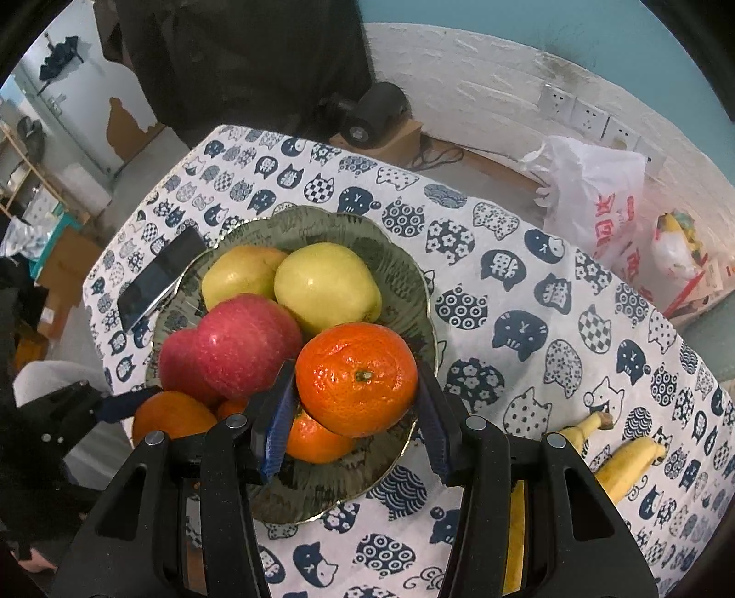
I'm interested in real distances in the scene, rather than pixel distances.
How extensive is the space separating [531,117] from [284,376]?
75.7 cm

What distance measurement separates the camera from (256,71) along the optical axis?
0.442 metres

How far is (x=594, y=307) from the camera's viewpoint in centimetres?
16.6

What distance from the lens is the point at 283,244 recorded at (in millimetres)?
234

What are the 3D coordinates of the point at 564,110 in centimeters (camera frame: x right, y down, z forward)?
(47.5, -42.6, 40.2)

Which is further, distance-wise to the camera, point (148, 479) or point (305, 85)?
point (305, 85)

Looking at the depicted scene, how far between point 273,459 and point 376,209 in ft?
0.757

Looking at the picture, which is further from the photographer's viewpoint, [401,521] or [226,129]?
[226,129]

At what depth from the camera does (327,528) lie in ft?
0.497

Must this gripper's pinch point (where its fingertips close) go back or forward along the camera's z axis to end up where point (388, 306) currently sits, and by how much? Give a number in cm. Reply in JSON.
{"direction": "forward", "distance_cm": 7.4}

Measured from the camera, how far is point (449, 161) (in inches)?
29.95

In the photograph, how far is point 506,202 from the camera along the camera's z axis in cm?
67.1

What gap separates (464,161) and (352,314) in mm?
784

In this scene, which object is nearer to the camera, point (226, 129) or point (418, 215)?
point (418, 215)

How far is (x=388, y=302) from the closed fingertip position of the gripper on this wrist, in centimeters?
8.5

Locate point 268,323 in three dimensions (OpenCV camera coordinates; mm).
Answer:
(-48, 14, 150)

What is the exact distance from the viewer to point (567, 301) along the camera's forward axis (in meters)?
0.169

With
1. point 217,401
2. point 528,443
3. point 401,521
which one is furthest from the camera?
point 217,401

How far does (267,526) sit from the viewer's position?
161mm

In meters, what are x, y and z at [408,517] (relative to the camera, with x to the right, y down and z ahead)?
(0.033, 0.137, 0.136)

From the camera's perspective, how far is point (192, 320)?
26.6cm

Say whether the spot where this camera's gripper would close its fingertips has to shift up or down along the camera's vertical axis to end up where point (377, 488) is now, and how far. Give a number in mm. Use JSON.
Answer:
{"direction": "down", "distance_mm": 89}

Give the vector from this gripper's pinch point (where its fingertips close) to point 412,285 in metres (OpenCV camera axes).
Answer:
(0.036, -0.045, 0.049)

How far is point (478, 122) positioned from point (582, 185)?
0.357 m

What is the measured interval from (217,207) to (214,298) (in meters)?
0.190

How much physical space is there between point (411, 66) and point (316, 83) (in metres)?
0.271

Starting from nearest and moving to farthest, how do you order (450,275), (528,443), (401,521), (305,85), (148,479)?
(148,479) → (528,443) → (401,521) → (450,275) → (305,85)
